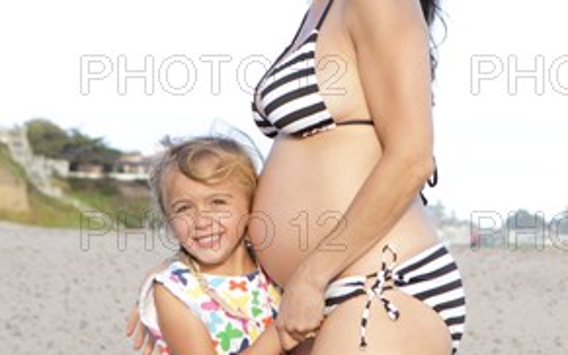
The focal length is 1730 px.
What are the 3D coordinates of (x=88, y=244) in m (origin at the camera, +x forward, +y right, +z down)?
(15.61, -1.76, 0.61)

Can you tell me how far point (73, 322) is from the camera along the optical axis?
1304 cm

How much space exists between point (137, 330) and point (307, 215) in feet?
2.20

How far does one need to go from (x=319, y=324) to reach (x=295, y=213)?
0.24 meters

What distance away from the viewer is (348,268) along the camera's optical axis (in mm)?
3394

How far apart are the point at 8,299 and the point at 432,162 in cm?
1043

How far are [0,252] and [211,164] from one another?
38.0ft

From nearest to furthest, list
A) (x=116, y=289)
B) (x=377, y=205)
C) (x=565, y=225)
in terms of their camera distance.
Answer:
1. (x=377, y=205)
2. (x=565, y=225)
3. (x=116, y=289)

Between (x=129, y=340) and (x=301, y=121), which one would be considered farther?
(x=129, y=340)

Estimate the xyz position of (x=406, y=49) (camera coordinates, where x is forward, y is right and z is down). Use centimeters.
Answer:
(338, 24, -25)

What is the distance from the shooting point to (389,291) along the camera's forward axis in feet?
11.1

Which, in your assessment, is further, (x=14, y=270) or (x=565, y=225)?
(x=14, y=270)

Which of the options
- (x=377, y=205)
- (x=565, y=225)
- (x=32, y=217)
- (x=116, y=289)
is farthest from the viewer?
(x=32, y=217)

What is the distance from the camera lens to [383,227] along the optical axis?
132 inches

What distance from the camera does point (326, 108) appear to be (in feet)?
11.3

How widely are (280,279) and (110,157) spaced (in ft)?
131

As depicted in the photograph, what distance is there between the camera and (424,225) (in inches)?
138

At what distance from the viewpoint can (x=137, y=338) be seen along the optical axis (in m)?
3.96

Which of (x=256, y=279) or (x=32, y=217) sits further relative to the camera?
(x=32, y=217)

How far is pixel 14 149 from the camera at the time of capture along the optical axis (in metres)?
40.6

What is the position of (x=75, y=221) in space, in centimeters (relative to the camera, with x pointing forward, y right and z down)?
(3222, -388, 81)

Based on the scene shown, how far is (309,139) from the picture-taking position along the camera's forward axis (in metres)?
3.51

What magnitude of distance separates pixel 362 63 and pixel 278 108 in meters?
0.21
